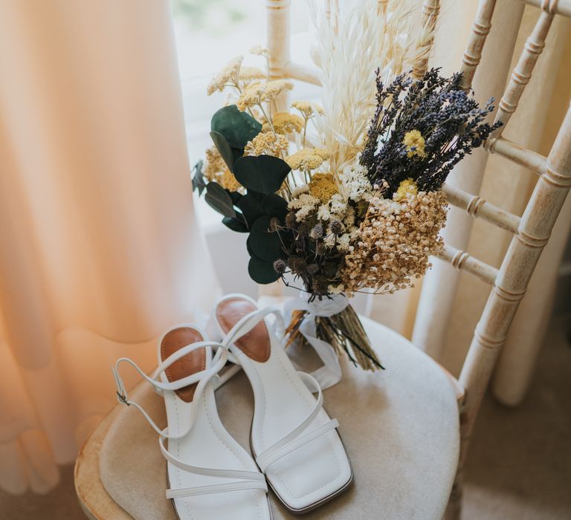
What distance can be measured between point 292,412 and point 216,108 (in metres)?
0.62

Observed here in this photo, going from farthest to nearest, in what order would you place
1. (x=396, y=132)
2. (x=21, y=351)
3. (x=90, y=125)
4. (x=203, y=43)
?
1. (x=203, y=43)
2. (x=21, y=351)
3. (x=90, y=125)
4. (x=396, y=132)

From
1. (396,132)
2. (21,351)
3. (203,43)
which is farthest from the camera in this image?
(203,43)

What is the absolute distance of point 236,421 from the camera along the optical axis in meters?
0.78

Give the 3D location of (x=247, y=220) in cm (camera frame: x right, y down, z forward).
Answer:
(-5, -5, 73)

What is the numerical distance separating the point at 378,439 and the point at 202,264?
0.43m

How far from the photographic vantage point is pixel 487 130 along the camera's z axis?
0.61 meters

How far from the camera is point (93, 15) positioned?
0.67 m

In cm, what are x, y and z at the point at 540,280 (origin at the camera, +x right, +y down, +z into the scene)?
(52, 4, 112)

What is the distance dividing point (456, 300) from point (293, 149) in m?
0.47

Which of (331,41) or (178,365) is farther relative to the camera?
(178,365)

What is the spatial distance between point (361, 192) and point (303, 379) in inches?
12.5

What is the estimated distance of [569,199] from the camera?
97 cm

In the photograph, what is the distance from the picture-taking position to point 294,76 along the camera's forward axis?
0.85 metres

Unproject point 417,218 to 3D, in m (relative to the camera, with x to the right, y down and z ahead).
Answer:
(0.15, -0.05, 0.61)

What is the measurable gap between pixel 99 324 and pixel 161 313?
11 cm

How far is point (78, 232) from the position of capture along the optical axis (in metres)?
0.86

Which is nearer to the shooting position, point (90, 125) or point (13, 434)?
point (90, 125)

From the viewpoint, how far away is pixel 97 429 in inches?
30.8

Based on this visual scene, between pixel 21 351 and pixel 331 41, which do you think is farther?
pixel 21 351

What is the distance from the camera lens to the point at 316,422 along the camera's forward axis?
2.49 feet

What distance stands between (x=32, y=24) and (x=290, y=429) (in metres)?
0.61

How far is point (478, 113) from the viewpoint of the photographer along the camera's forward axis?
1.97 ft
